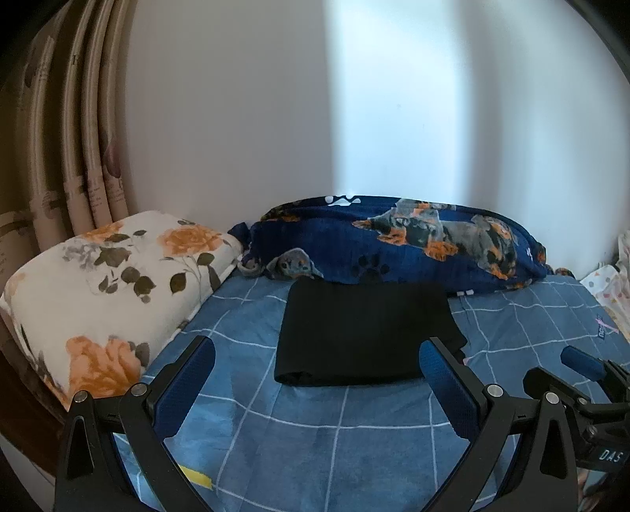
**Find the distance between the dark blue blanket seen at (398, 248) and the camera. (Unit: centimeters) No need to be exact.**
Its depth is about 48 cm.

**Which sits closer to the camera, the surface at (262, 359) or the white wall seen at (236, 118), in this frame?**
The surface at (262, 359), it seems.

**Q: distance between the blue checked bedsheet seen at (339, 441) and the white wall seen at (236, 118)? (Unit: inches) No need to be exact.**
Around 29 in, point to point.

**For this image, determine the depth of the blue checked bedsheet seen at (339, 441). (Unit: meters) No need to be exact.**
I'd say 0.24 m.

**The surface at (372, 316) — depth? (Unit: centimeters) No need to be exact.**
Approximately 40 cm.

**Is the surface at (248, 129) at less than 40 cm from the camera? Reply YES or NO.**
NO

